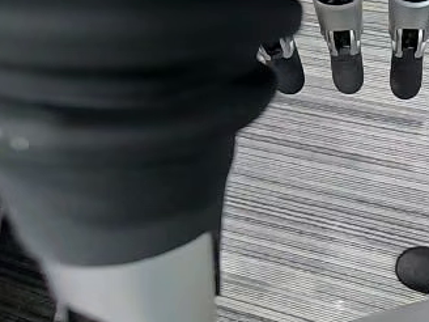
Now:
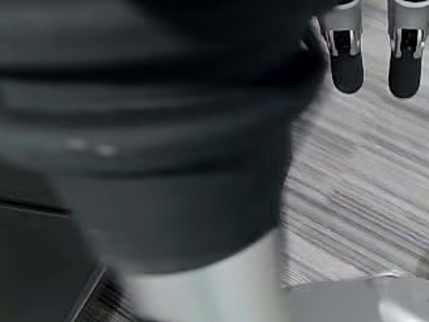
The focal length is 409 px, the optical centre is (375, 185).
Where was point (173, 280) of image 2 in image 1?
on the gripper
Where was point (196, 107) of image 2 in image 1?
on the gripper
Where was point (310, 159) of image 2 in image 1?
hidden
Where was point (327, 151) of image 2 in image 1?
hidden
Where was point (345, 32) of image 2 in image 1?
on the gripper
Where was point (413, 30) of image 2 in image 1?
on the gripper
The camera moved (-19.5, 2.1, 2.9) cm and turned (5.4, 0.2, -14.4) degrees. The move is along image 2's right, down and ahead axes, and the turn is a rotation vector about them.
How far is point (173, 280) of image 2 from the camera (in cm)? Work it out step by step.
In image 1: it moves with the camera, so can't triangulate
Depth by eye ≈ 6.8 cm
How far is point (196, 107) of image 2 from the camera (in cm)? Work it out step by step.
In image 1: it moves with the camera, so can't triangulate
Depth by eye ≈ 5.3 cm
